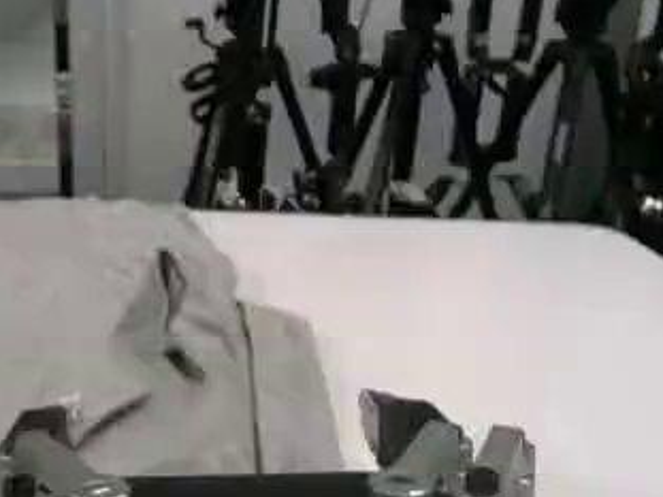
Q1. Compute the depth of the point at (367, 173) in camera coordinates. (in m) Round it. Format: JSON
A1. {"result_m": 1.16}

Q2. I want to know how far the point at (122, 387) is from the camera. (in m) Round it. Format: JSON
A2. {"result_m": 0.30}

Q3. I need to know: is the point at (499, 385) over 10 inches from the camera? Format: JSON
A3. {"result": true}

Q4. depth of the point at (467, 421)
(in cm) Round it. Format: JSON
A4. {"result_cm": 32}

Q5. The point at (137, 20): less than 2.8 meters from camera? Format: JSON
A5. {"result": true}

